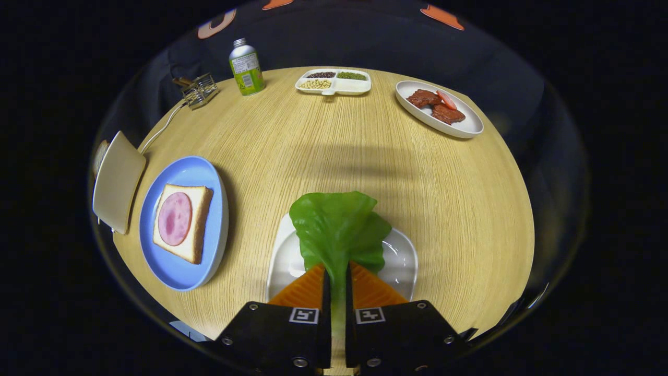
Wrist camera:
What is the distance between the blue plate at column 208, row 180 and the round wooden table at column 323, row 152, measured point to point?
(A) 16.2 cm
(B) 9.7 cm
(A)
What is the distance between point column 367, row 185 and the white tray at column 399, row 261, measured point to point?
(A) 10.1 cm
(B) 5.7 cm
(A)
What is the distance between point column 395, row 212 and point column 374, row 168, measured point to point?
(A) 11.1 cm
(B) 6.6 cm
(B)
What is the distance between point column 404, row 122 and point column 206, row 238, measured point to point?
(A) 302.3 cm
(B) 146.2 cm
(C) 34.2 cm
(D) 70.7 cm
(C)
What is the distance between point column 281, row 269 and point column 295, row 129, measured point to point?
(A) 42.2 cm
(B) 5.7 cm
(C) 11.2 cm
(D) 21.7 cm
(D)
